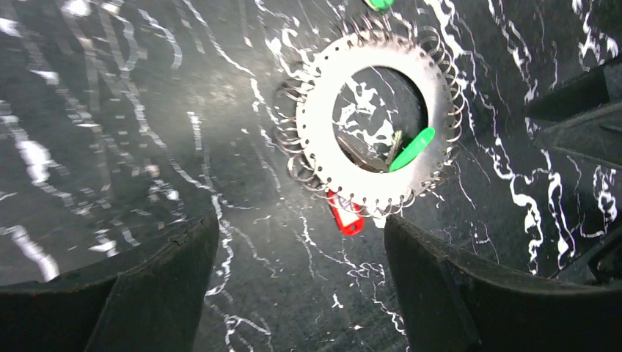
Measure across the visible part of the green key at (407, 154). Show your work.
Actual span ≈ 4.7 cm
Edge pixels: (391, 171), (433, 129)
Apparent span = √((433 − 391)² + (171 − 129)²) = 59 px
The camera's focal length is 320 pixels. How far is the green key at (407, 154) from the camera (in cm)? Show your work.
Depth = focal length × actual span ÷ apparent span = 320 × 4.7 ÷ 59 = 25.5 cm
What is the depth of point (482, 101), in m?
0.29
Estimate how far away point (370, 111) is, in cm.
25.9
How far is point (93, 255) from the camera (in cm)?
21.6
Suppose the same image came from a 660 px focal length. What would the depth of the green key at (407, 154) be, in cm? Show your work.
Depth = focal length × actual span ÷ apparent span = 660 × 4.7 ÷ 59 = 52.6 cm
